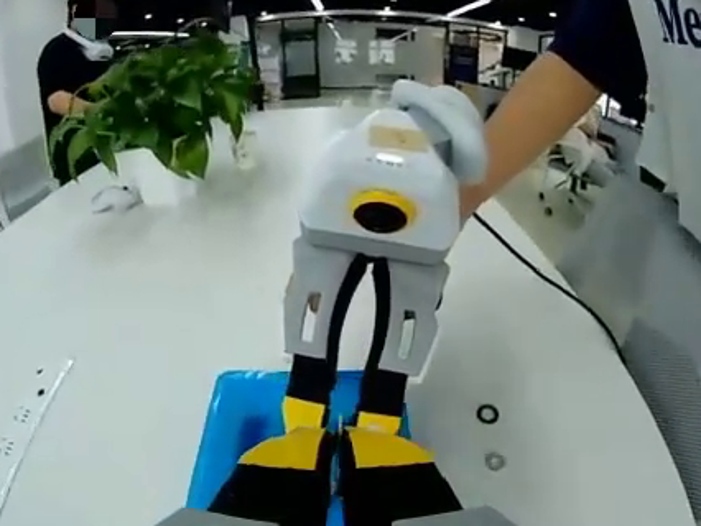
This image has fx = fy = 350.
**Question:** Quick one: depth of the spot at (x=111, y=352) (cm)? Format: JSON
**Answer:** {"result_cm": 28.1}

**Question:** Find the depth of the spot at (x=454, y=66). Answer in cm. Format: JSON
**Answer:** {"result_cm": 520.7}

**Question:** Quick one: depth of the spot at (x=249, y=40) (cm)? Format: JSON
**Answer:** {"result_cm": 144.6}

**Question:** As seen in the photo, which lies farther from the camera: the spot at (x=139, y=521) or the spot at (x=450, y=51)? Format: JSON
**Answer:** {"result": "spot at (x=450, y=51)"}

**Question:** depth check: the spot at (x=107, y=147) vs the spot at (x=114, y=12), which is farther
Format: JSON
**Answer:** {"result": "spot at (x=114, y=12)"}

